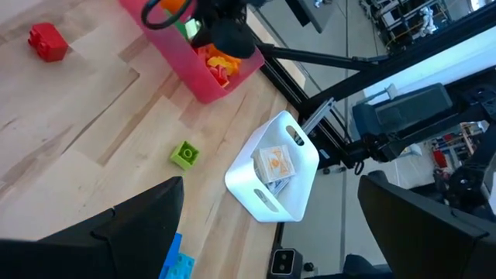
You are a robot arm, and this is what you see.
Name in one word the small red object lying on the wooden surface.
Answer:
Block
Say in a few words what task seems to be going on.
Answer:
Sorting toy blocks
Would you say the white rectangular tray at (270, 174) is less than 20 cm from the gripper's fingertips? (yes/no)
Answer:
No
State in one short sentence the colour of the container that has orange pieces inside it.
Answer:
The container is pink.
